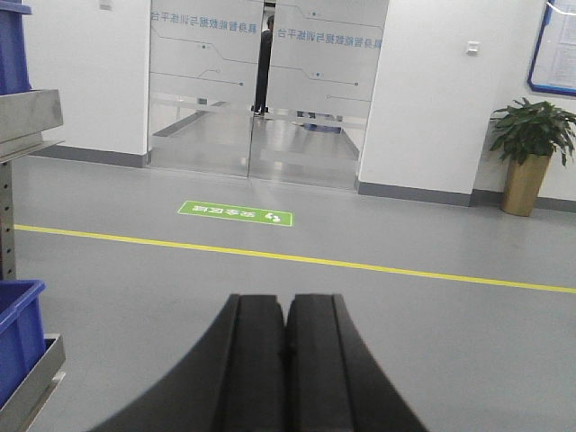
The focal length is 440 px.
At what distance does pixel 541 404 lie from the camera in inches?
58.71

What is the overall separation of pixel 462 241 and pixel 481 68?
1.43 metres

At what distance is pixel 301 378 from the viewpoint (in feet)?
0.29

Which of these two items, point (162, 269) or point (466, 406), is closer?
point (466, 406)

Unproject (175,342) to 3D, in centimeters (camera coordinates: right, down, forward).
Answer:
(-37.4, 51.5, 158.1)

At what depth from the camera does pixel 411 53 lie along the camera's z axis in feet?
11.13

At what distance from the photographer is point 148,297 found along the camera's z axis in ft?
6.04

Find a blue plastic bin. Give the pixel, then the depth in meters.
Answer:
[17, 346], 0.855 meters

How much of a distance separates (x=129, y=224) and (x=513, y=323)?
204.0 cm

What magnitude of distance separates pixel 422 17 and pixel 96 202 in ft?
8.79

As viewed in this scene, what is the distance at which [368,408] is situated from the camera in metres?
0.08

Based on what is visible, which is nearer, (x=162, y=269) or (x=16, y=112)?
(x=16, y=112)

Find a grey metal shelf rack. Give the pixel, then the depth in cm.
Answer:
(27, 112), 81.3 cm

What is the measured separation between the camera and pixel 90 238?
7.657ft

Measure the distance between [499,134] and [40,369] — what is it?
361.1 cm

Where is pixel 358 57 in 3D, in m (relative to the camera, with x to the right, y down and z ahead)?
(0.605, -1.098, 3.434)

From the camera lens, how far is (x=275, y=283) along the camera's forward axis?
206.5cm

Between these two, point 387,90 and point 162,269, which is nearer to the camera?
point 162,269

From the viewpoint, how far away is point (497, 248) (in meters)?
2.83
